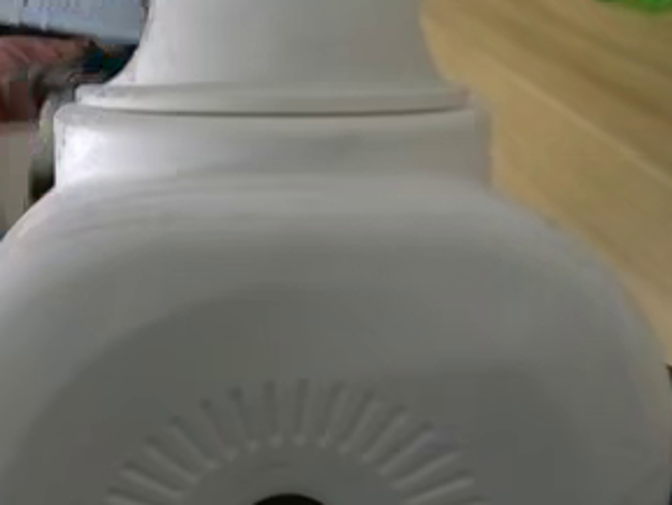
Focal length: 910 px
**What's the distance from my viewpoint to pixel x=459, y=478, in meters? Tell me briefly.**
0.068 m.

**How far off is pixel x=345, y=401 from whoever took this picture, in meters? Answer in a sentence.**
I'd say 0.066 m.

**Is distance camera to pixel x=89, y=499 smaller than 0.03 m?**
No

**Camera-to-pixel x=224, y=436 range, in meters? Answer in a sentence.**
Its depth is about 0.065 m.

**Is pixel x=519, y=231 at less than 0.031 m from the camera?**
No

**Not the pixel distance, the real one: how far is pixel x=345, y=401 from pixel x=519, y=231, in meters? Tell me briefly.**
Around 0.018 m.

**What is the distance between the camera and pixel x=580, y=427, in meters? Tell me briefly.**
Roughly 0.068 m.

